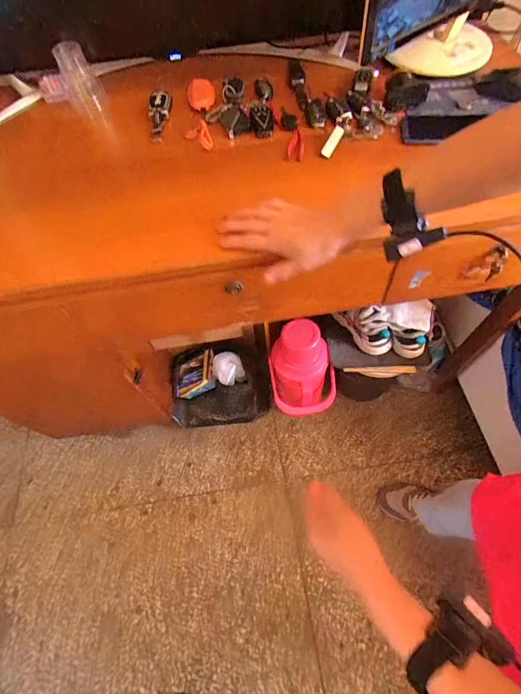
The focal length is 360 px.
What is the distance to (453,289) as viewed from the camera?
646 millimetres

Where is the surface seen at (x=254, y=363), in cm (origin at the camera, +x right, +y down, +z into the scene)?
(-2.1, 5.7, 119.9)

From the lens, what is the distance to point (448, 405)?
1.124 meters

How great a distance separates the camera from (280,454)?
3.623 feet

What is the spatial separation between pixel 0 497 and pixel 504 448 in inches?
60.02

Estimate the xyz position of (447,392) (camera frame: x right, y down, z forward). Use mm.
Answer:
(593, 146, 1125)

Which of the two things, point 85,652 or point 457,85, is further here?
point 85,652

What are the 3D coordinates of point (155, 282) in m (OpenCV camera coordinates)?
(-0.154, -0.094, 0.518)

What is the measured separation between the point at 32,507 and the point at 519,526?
121.6 cm

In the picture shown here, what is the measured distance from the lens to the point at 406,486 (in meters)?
1.012

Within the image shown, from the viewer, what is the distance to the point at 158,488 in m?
1.081

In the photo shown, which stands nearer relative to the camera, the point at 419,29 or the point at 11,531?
the point at 419,29

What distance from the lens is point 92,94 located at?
27.01 inches

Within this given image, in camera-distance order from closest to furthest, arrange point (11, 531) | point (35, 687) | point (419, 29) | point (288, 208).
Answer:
1. point (288, 208)
2. point (419, 29)
3. point (35, 687)
4. point (11, 531)

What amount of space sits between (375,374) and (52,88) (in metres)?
0.941

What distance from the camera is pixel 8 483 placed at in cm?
110.7

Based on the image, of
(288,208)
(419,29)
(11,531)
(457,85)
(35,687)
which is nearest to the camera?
(288,208)

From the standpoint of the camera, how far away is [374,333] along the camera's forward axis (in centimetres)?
87.7

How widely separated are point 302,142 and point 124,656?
122.7 cm

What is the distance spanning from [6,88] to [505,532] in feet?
3.984

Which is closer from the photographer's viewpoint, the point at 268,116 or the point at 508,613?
the point at 508,613

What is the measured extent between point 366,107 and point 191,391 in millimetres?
815

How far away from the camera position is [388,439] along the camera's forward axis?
1.116 metres
